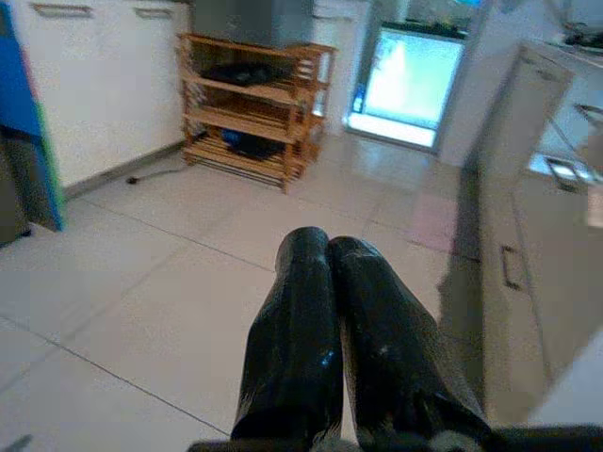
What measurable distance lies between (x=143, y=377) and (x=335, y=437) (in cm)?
94.7

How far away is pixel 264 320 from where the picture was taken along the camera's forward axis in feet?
0.224

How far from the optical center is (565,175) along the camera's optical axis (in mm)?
781

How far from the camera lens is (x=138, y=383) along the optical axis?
86.4cm

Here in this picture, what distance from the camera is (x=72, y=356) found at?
905mm

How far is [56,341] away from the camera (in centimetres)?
93.4

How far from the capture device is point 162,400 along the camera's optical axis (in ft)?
2.758

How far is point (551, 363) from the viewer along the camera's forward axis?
60.6 centimetres

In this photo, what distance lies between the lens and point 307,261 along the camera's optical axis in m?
0.078

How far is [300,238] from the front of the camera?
0.091 m

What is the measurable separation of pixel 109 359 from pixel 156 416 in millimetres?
197

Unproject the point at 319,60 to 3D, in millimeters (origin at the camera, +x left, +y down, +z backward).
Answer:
(-73, -657, -1559)

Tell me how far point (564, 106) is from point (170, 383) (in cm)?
112.1

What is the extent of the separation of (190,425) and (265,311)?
2.863 feet

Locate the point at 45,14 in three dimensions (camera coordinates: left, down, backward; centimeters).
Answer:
(75.6, -61.1, -113.3)

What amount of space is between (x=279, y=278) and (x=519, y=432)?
0.047 m

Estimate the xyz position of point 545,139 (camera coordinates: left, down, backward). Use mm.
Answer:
(-611, -205, -958)
